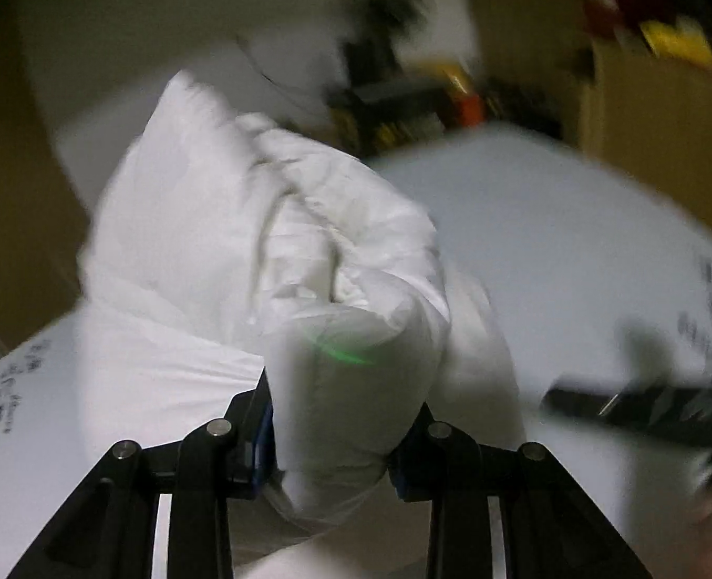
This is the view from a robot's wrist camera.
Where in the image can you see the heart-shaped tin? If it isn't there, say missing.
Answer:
missing
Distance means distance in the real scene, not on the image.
The spot at (x=408, y=482) from the spot at (x=289, y=24), distance?
Answer:
71.7 in.
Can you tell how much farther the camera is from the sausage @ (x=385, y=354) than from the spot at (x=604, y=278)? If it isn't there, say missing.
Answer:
missing
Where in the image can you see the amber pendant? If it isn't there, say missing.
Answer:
missing
